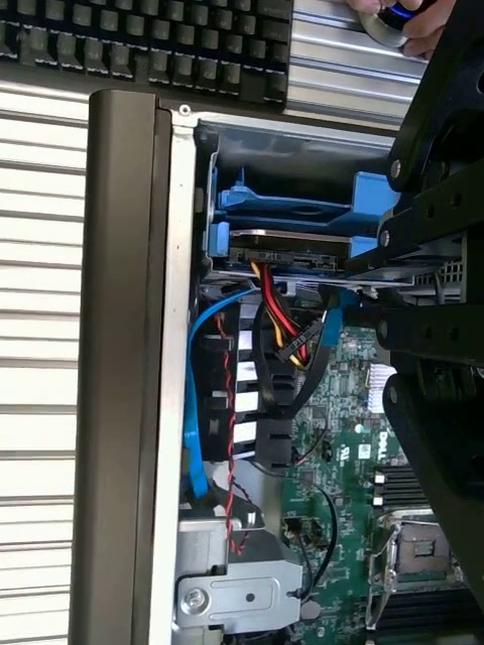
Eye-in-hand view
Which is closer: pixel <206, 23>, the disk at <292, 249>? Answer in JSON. {"estimate": "disk at <292, 249>"}
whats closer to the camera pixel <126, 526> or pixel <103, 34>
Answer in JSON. {"estimate": "pixel <126, 526>"}
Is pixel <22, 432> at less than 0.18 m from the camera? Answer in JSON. {"estimate": false}
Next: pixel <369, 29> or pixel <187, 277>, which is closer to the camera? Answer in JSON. {"estimate": "pixel <187, 277>"}
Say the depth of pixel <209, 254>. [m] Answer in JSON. {"estimate_m": 0.197}
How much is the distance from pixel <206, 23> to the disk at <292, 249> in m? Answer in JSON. {"estimate_m": 0.227}
